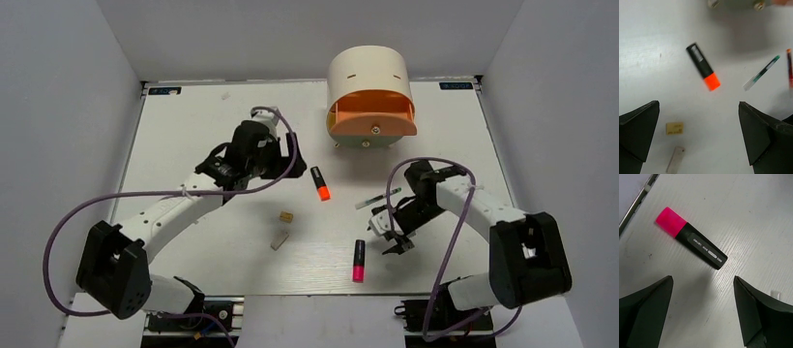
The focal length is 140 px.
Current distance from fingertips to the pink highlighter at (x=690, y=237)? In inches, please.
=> Approx. 2.3 inches
